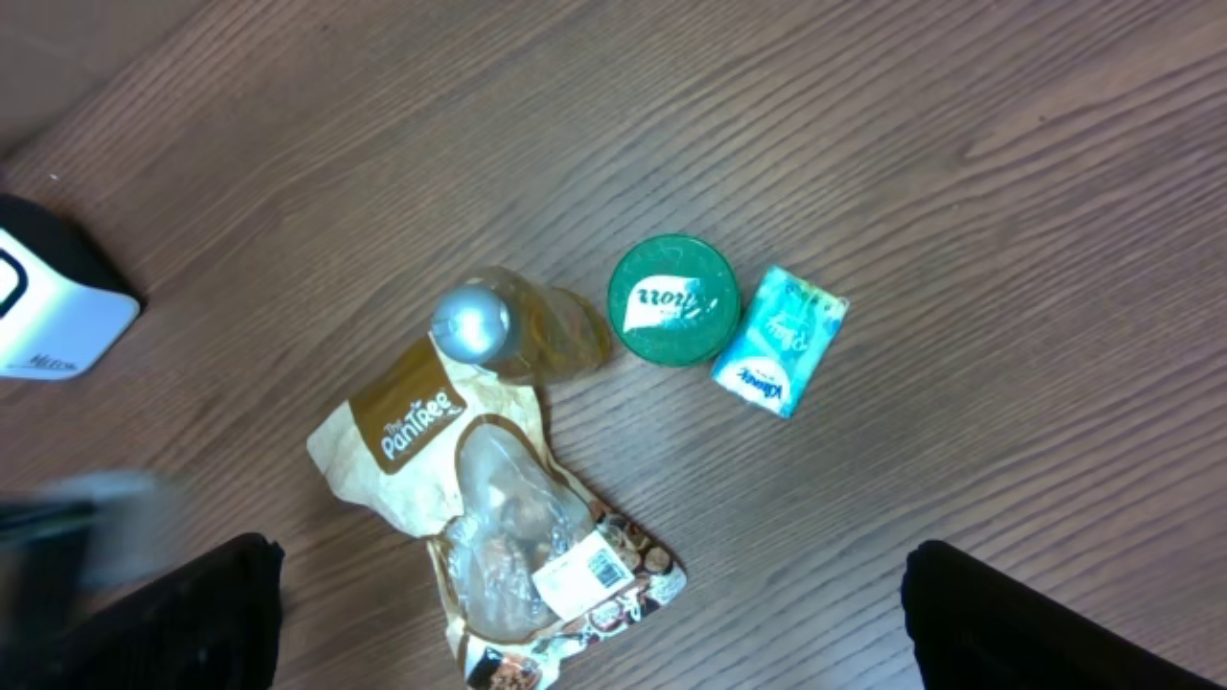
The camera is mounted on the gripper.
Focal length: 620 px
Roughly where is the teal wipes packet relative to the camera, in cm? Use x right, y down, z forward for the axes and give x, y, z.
(10.3, -0.9, 34.9)
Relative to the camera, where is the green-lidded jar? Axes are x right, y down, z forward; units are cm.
(3.2, -2.1, 29.8)
